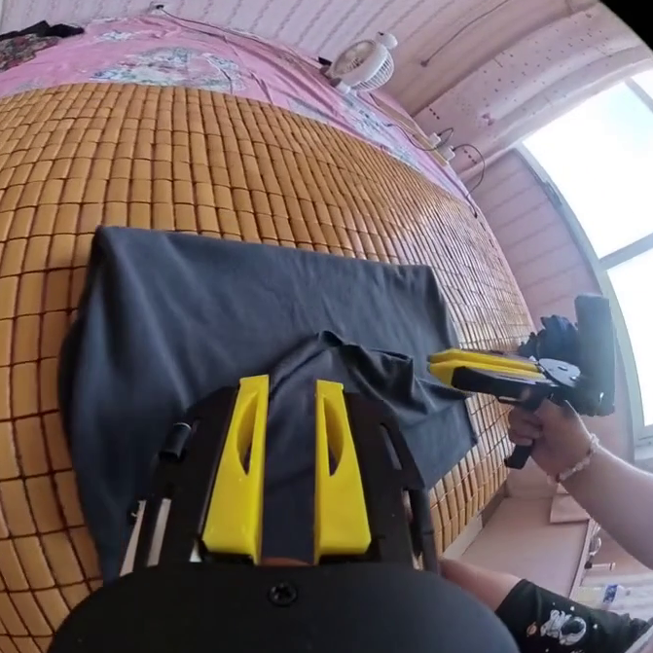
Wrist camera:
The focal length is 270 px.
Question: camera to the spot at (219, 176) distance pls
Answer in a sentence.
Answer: Along the camera's viewing axis, the spot at (219, 176) is 339 mm out.

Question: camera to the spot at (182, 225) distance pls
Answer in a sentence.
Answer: Along the camera's viewing axis, the spot at (182, 225) is 274 mm out.

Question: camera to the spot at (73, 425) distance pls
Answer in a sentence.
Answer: Along the camera's viewing axis, the spot at (73, 425) is 133 mm out.

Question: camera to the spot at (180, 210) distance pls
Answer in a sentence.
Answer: Along the camera's viewing axis, the spot at (180, 210) is 281 mm out.

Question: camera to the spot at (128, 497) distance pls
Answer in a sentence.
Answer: Along the camera's viewing axis, the spot at (128, 497) is 137 mm out.

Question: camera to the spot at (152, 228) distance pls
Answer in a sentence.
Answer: Along the camera's viewing axis, the spot at (152, 228) is 251 mm out.

